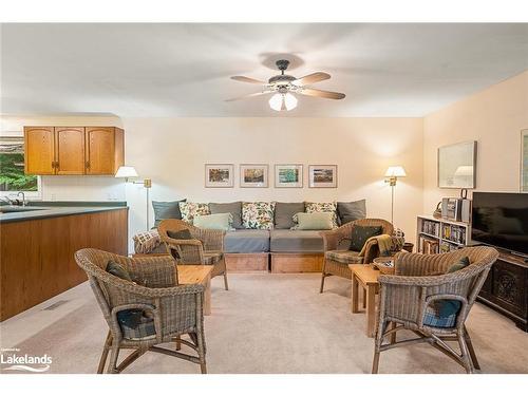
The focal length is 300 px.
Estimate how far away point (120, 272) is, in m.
1.922
